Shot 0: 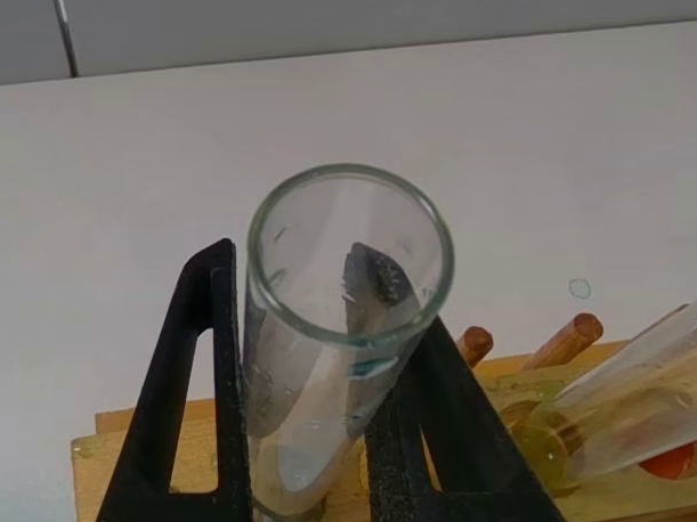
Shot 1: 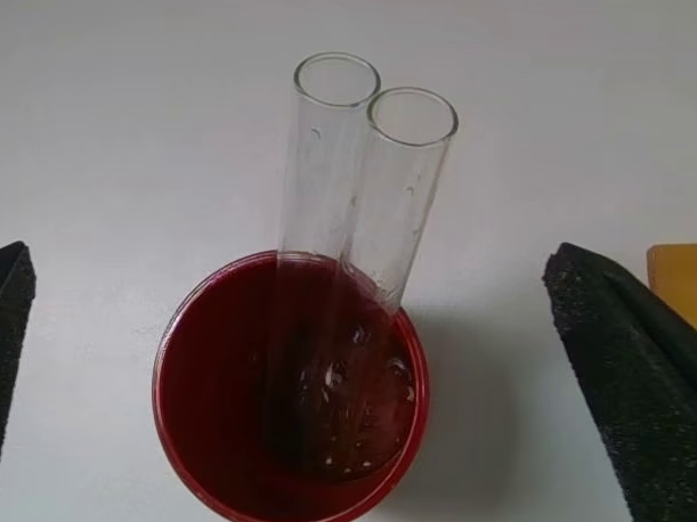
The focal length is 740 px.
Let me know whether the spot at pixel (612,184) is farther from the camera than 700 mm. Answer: no
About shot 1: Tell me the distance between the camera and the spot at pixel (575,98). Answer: 313 mm
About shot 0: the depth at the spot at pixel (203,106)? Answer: 317 mm
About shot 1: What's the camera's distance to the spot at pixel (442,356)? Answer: 300 mm
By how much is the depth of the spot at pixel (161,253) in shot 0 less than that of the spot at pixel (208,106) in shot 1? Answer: 60 mm
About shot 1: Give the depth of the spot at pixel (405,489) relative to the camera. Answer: 291 mm
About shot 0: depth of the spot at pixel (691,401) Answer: 120 mm
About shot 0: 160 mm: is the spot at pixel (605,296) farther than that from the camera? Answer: yes
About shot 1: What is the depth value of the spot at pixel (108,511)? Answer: 306 mm
